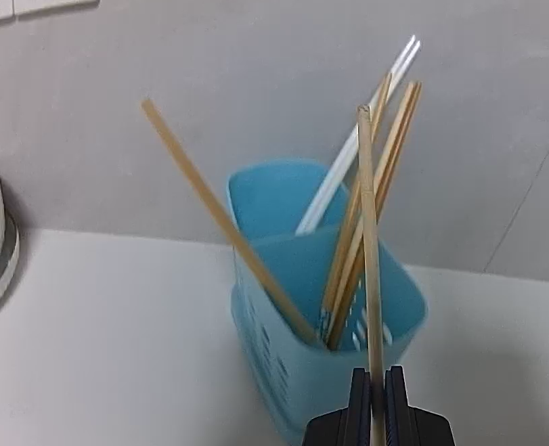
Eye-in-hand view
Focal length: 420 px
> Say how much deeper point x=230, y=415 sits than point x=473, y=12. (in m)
0.042 m.
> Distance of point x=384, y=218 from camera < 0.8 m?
Yes.
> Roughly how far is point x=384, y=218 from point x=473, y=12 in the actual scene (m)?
0.200 m.
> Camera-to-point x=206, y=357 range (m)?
0.324 m.
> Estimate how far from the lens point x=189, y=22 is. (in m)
0.278 m.
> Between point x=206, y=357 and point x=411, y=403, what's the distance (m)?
0.171 m.
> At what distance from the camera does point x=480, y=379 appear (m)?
0.309 m.
